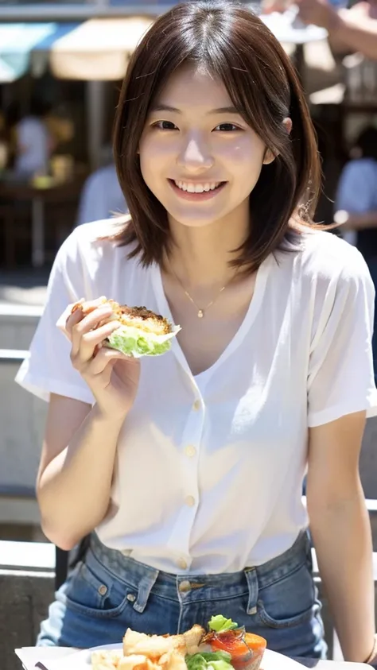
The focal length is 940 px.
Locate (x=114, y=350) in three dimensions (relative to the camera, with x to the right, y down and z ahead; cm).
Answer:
(-13, 3, 173)

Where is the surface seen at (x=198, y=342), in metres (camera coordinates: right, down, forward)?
(0.02, 0.01, 1.97)

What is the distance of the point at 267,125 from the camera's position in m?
1.85

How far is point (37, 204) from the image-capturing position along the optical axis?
11055mm

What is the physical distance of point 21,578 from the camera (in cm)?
247

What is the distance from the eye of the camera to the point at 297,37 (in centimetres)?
576

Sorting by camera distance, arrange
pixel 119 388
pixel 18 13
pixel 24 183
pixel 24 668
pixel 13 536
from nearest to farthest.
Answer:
1. pixel 24 668
2. pixel 119 388
3. pixel 13 536
4. pixel 18 13
5. pixel 24 183

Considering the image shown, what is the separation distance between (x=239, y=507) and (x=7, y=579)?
0.87m

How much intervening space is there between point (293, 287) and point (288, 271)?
0.15 feet

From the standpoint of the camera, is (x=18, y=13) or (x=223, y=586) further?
(x=18, y=13)

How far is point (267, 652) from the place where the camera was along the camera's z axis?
60.9 inches

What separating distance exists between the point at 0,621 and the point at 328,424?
114 cm

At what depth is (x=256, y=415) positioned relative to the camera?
1.88 meters

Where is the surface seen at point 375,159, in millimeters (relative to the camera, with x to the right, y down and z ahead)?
(1420, -1339, 7191)

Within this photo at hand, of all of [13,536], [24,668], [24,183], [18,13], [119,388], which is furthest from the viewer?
[24,183]

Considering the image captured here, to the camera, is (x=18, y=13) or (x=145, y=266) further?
(x=18, y=13)

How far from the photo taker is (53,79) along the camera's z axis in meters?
11.8

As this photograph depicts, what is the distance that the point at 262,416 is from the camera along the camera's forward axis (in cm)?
188

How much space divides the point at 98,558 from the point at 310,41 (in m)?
4.85

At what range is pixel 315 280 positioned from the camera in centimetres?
196

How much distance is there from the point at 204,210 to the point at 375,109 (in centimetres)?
947

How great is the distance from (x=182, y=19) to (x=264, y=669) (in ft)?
3.96

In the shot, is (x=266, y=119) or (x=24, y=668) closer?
(x=24, y=668)
